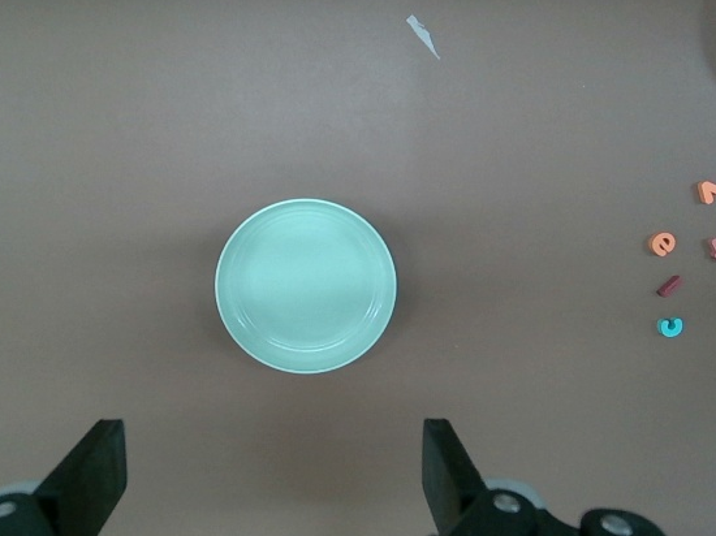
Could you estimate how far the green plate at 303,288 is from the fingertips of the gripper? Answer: ~40.8 centimeters
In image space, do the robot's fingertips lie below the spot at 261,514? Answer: no
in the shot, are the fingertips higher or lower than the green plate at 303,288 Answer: lower
